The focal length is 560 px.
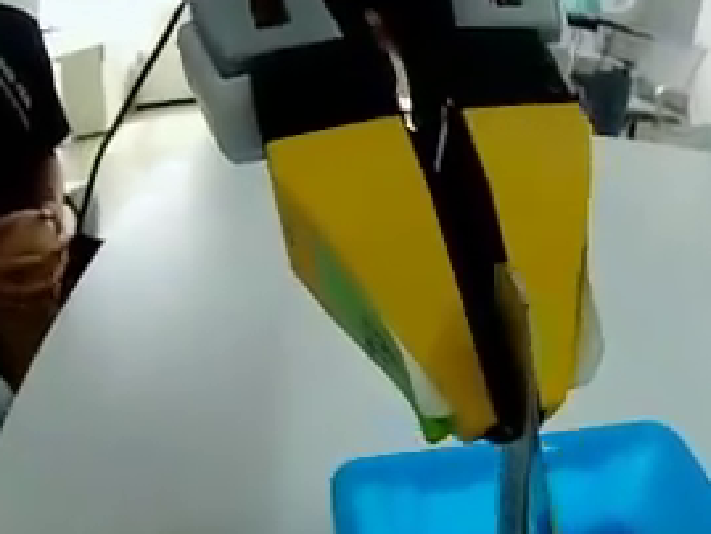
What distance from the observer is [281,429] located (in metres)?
0.254

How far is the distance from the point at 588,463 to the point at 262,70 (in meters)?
0.161

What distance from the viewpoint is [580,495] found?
0.177m

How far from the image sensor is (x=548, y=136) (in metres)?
0.084

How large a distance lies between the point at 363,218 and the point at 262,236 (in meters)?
0.367

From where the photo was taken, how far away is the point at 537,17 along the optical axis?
99mm

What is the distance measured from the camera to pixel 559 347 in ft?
0.237

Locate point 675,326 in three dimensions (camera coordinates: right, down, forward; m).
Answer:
(0.206, 0.035, 0.320)

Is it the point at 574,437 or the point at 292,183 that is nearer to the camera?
the point at 292,183

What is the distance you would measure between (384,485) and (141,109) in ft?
15.665

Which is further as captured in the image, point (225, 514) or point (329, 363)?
point (329, 363)

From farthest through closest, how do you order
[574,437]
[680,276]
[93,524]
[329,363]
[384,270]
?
[680,276] > [329,363] > [93,524] > [574,437] > [384,270]

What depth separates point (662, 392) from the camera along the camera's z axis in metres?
0.262

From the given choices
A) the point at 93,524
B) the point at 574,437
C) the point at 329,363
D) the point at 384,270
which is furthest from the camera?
the point at 329,363

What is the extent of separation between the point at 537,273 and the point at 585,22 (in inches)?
76.00

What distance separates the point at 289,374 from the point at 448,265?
0.740 feet

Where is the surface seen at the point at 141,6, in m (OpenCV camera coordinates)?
(-1.764, -1.967, 3.738)

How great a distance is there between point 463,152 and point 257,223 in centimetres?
38.8

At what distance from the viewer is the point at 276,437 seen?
0.249 metres

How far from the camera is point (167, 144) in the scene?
3.377 meters

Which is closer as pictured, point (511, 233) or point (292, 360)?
point (511, 233)

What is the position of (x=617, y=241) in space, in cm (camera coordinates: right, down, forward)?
(21.6, -2.5, 43.2)

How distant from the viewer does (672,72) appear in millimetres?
2925
